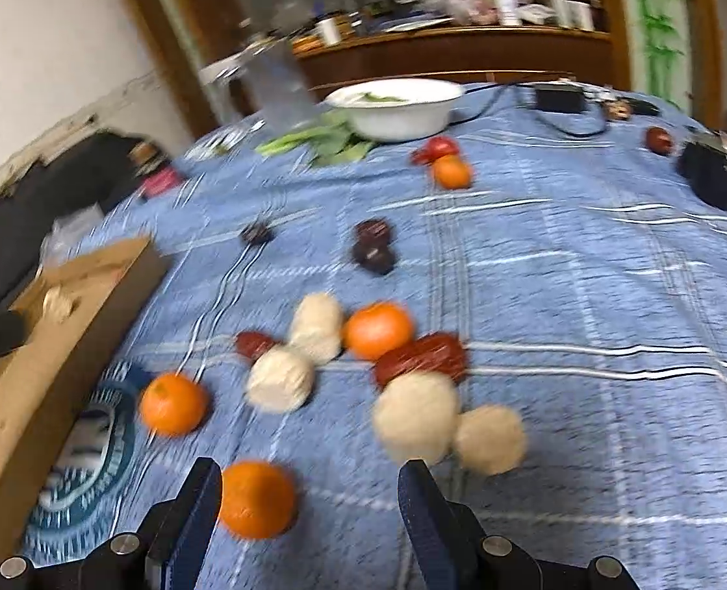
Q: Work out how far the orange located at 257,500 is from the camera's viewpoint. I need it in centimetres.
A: 13.1 centimetres
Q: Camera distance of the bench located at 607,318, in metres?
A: 0.189 metres
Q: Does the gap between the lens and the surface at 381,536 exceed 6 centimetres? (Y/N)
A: Y
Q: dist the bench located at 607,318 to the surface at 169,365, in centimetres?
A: 26.5 centimetres
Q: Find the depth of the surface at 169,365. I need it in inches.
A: 9.2 inches
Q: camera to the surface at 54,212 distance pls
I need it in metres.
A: 0.975 metres
